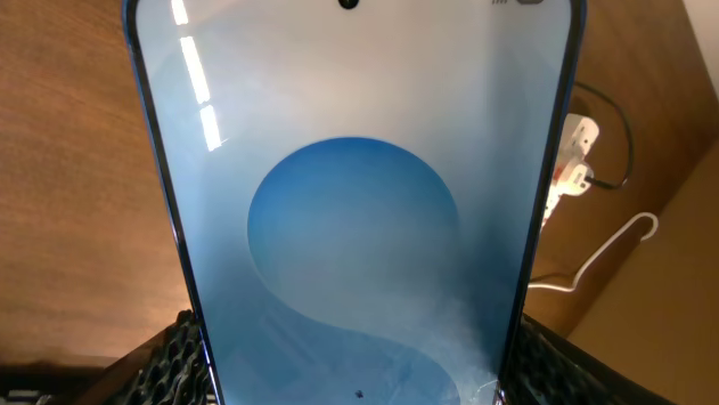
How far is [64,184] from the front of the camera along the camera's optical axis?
0.29 m

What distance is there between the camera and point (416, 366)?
8.9 centimetres

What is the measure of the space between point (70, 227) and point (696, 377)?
0.98 metres

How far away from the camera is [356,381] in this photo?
0.09 m

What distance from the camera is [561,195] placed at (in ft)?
1.97

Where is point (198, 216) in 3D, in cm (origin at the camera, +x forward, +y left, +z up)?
(7.6, 3.3, -0.3)

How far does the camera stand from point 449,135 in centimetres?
6.8

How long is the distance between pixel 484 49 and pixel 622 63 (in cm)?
61.6

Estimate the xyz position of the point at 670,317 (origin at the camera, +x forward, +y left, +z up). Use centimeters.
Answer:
(72.8, -62.1, -23.0)

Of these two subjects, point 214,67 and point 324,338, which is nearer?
point 214,67

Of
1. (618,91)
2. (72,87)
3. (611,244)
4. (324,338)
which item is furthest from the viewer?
(611,244)

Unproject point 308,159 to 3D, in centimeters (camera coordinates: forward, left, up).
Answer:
(7.1, 1.0, 0.8)

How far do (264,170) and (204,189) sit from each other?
0.043ft

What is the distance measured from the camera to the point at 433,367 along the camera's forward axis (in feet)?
0.29

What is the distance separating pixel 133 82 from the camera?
0.929ft

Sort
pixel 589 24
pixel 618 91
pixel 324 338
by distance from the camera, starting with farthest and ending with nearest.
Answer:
pixel 618 91 → pixel 589 24 → pixel 324 338

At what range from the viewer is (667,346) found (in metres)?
0.72

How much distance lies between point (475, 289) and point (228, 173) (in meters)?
0.06

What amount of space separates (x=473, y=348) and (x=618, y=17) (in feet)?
1.91

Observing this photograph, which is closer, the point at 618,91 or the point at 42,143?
the point at 42,143

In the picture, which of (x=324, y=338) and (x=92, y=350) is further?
(x=92, y=350)

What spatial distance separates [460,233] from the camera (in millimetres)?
76
